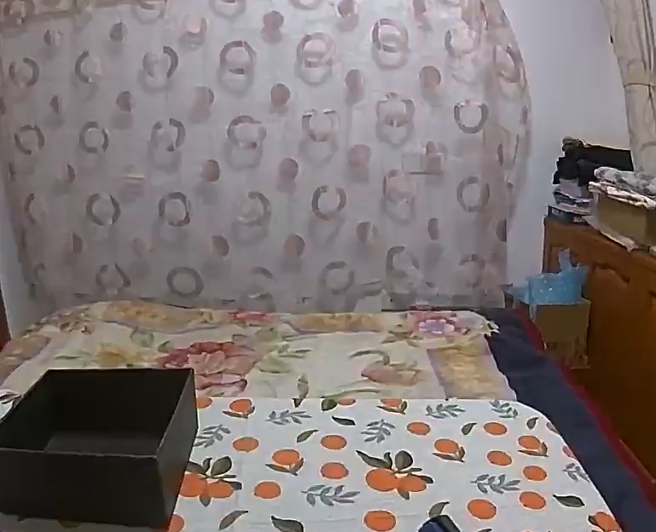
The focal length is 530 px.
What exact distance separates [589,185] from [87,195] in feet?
6.87

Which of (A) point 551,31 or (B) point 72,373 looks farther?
(A) point 551,31

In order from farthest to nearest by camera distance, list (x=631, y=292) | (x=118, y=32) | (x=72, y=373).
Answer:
(x=118, y=32)
(x=631, y=292)
(x=72, y=373)

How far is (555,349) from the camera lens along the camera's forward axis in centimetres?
181.9

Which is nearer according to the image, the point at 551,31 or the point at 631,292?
the point at 631,292

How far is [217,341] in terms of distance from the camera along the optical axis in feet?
4.48

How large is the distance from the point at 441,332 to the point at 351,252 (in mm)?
878

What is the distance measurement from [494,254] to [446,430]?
194.1cm

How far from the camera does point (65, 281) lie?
220.5 centimetres

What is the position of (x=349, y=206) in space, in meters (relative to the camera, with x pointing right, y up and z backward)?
(0.094, 0.250, -2.215)

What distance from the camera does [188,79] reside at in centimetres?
207.3

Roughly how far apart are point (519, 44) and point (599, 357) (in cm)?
133.0

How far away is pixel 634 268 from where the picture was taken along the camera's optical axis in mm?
1566

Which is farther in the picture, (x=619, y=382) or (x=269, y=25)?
(x=269, y=25)

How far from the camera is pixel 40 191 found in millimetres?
2112

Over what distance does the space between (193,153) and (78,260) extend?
28.11 inches

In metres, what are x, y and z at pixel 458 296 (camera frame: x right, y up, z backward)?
(0.578, -0.114, -2.279)

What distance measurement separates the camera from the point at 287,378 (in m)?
1.16

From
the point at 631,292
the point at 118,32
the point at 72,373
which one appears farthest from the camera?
the point at 118,32

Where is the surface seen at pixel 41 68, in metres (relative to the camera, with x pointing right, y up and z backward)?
(-1.196, 0.954, -1.997)

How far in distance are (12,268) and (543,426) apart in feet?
7.84

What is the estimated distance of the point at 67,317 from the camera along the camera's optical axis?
1.40 metres

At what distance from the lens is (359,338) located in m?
1.40
